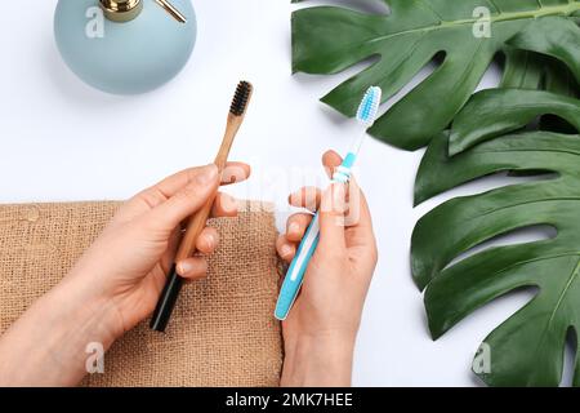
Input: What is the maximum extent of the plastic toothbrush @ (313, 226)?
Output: about 0.183 m
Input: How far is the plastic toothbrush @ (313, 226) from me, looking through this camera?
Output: about 0.861 m
